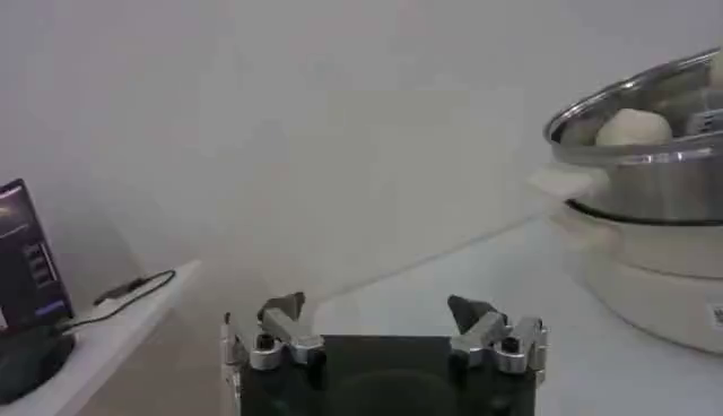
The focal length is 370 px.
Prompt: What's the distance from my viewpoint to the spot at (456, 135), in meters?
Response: 0.672 meters.

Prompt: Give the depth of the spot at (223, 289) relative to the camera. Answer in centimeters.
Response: 81.0 centimeters.

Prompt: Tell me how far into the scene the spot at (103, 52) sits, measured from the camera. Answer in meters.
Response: 0.664 meters.

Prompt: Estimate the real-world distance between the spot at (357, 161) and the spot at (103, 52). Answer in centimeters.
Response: 49.6 centimeters.

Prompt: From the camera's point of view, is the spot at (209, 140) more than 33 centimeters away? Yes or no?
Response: Yes.

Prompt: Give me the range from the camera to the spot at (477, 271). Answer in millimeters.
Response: 637 millimeters.

